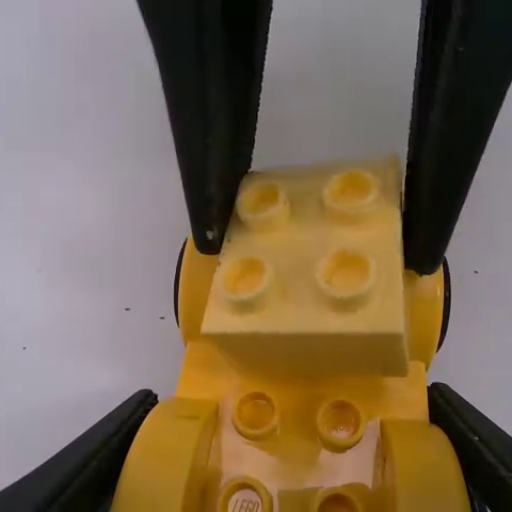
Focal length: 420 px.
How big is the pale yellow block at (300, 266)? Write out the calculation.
True size ≈ 3.9 cm
Edge pixels: (295, 168), (306, 375)
Size in pixels = sqrt((306 - 295)^2 + (375 - 168)^2) = 207 px
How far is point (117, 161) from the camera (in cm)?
15.2
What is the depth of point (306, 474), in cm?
7.6
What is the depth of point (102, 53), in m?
0.188
